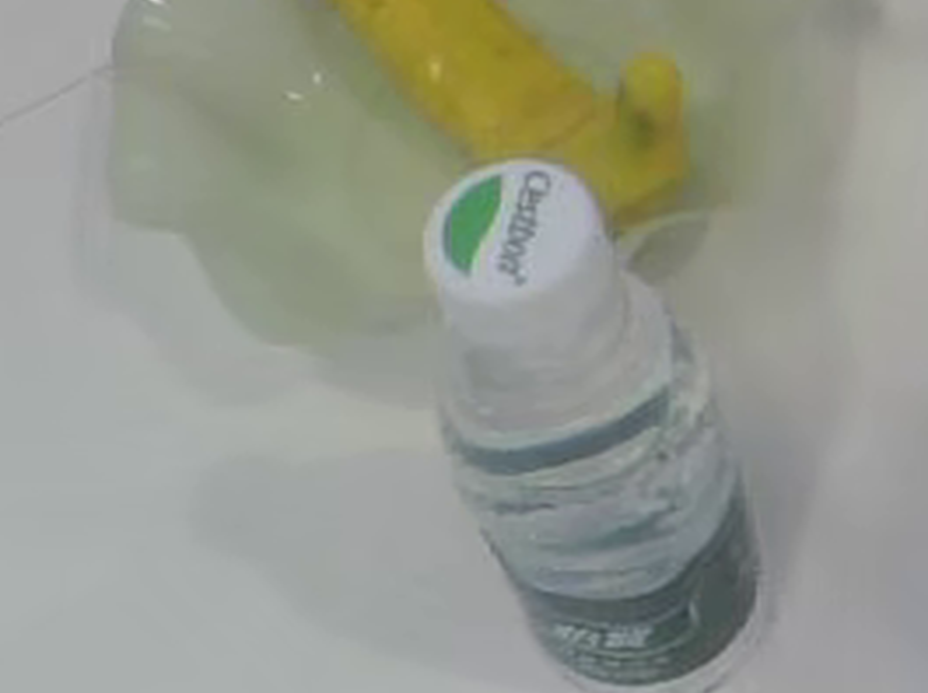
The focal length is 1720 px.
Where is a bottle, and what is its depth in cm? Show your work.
Pixel: (600, 481)
Edges: (455, 476), (707, 392)
Apparent span = √((707 − 455)² + (476 − 392)²) = 266 px
Real span ≈ 5.3 cm
Distance from the camera = focal length × real span / apparent span = 1720 × 5.3 / 266 = 34.3 cm
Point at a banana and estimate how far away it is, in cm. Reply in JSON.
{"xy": [446, 40], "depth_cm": 51.2}
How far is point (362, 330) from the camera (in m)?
0.496
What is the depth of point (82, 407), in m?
0.543
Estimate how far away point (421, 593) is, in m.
0.477
